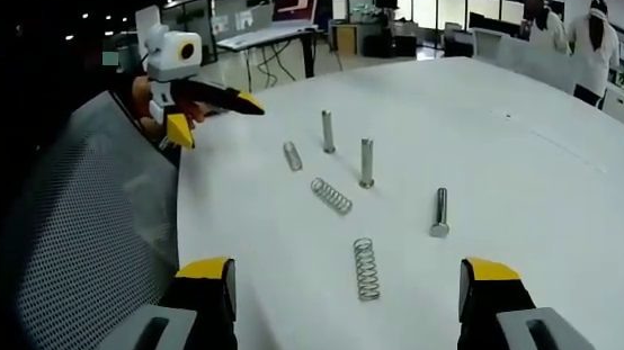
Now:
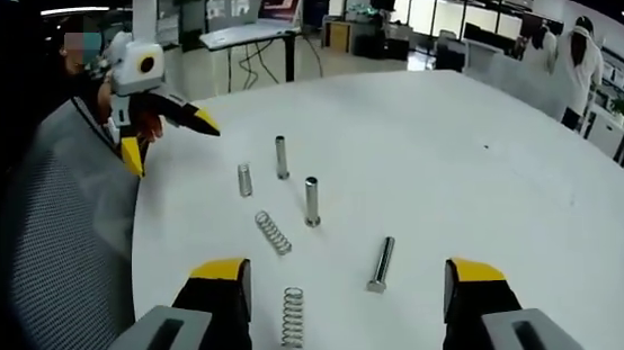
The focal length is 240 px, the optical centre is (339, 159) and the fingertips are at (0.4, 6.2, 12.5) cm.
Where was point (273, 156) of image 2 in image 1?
[318, 133]
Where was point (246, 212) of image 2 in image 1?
[298, 183]
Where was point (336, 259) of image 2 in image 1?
[396, 212]
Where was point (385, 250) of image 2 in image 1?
[441, 199]
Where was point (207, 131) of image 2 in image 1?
[251, 111]
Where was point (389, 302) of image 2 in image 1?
[452, 244]
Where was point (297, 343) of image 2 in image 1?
[373, 295]
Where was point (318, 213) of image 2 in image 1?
[372, 175]
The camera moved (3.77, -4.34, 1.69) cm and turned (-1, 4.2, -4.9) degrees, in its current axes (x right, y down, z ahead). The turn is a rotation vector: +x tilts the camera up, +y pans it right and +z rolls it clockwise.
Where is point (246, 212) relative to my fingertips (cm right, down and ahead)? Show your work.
Same point in image 1: (298, 183)
Lens distortion: too large to triangulate
Depth: about 25.7 cm
Right of the camera: about -10.8 cm
Down from the camera: about 6.1 cm
Offset = (right, down, depth) - fingertips = (-10.8, 6.1, 25.7) - (0.4, 6.2, 12.5) = (-11.2, -0.1, 13.2) cm
Would closing now pinch that exact spot? no
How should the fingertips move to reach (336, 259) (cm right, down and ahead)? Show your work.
Same point in image 1: (396, 212)
Lens distortion: too large to triangulate
Depth: about 21.6 cm
Right of the camera: about -0.3 cm
Down from the camera: about 9.6 cm
Offset = (right, down, depth) - fingertips = (-0.3, 9.6, 21.6) - (0.4, 6.2, 12.5) = (-0.7, 3.4, 9.1) cm
Would closing now pinch that exact spot? no
